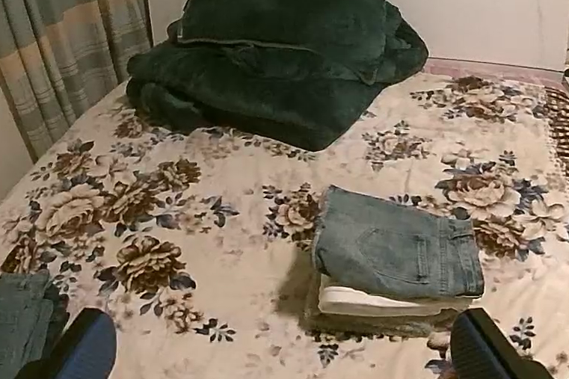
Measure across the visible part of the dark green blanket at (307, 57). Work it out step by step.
Real span ≈ 86.2 cm
Edge pixels: (169, 37), (414, 73)
Span in the image = √((414 − 169)² + (73 − 37)²) = 248 px
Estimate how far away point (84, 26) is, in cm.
167.4
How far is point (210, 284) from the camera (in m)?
0.94
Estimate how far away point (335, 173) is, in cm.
118.6
